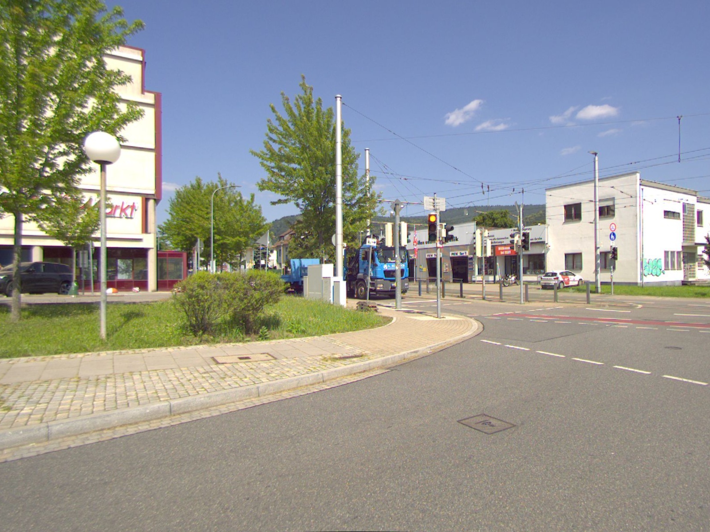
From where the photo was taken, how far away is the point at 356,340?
27.0 ft

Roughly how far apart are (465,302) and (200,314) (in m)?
13.0

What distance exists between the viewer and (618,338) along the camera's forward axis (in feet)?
31.3

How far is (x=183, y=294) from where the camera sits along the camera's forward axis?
8130 millimetres

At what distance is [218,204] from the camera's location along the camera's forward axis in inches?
1645

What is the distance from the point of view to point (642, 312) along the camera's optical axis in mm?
15129

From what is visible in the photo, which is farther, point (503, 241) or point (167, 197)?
point (167, 197)

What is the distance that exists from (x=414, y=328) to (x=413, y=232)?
134ft

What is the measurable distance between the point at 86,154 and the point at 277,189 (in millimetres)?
16623

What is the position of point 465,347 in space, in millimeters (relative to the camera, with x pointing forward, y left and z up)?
(8151, -2061, -1470)

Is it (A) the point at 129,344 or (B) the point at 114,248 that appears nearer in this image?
(A) the point at 129,344

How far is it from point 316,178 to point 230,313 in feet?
44.3

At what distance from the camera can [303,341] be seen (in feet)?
26.7

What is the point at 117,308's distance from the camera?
10087 mm

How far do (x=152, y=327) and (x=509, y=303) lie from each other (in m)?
14.5

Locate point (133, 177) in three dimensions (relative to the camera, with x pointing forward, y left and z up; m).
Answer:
(34.83, 17.49, 6.68)

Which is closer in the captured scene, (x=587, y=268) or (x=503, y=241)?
(x=587, y=268)

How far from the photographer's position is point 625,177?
1369 inches

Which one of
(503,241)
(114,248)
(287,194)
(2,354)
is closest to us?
(2,354)

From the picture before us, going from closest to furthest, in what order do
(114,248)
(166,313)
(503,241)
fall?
1. (166,313)
2. (114,248)
3. (503,241)

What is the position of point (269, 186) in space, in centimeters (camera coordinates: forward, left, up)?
(2386, 468, 417)

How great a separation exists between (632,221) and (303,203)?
86.2 feet

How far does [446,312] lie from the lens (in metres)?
14.3
